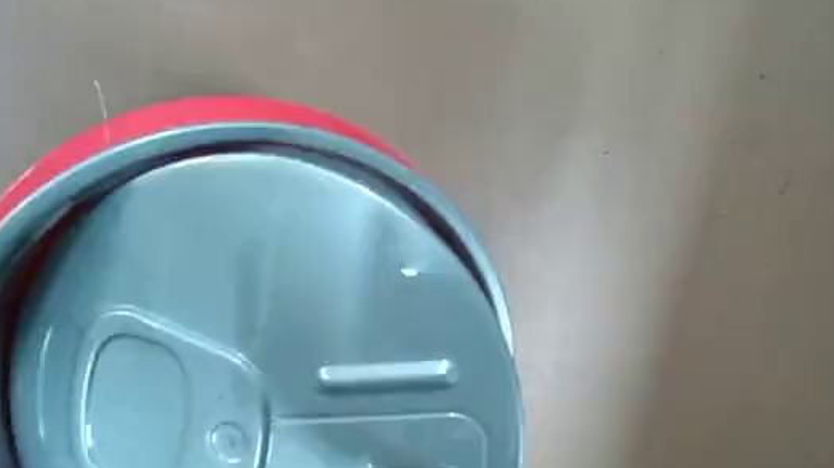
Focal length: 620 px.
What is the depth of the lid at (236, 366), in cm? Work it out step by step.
Real size: about 12.8 cm
Edges: (11, 405), (498, 322)
Size in the image = sqrt((498 - 11)^2 + (405 - 322)^2) = 494 px
Distance from the camera = focal length * real size / size in the image = 620 * 12.8 / 494 = 16.1 cm
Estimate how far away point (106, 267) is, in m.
0.151
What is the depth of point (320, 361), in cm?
15.9
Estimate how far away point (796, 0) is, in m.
0.482
